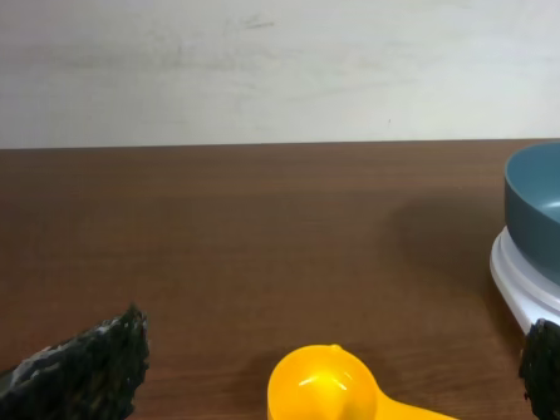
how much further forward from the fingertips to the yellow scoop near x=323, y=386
10.0 cm
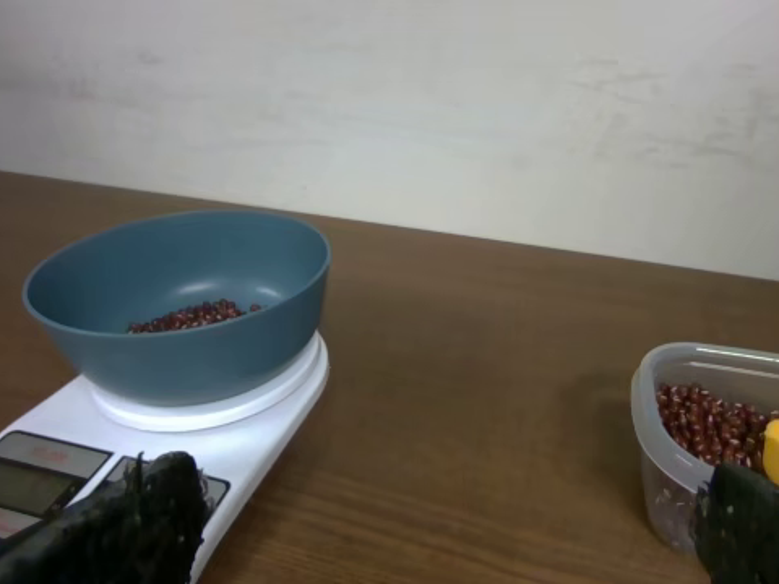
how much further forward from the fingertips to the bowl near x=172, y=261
28.5 cm
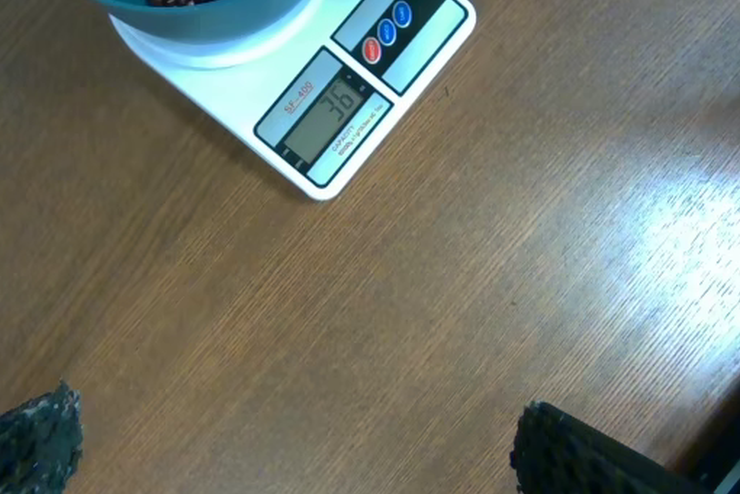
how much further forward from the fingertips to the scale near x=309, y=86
22.8 cm
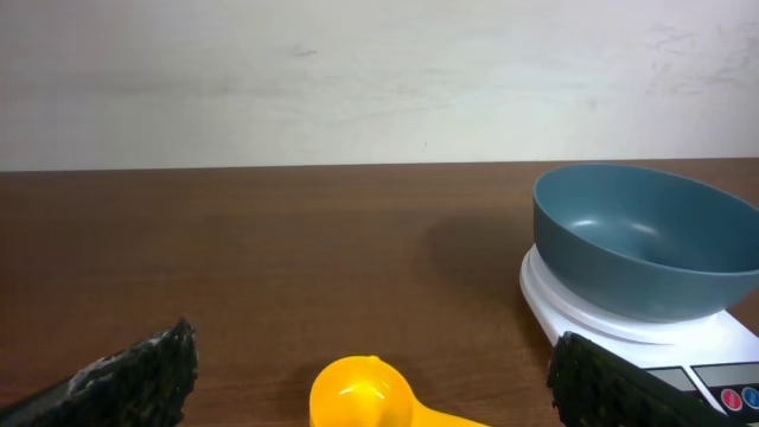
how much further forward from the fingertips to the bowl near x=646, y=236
24.7 cm
